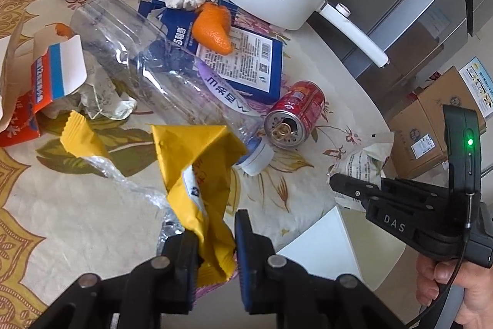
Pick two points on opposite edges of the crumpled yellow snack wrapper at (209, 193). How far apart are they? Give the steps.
Actual span ≈ 8.2 cm
Edge pixels: (195, 125), (227, 281)
Span in the image = √((227 - 195)² + (281 - 125)²) = 159 px
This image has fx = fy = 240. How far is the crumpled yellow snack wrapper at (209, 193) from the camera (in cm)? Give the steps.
Depth = focal length × actual span / span in the image = 240 × 8.2 / 159 = 12.4 cm
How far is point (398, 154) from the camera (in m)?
0.99
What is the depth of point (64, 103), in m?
0.17
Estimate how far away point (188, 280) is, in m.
0.07
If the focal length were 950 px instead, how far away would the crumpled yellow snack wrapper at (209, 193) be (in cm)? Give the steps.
Depth = focal length × actual span / span in the image = 950 × 8.2 / 159 = 49.0 cm
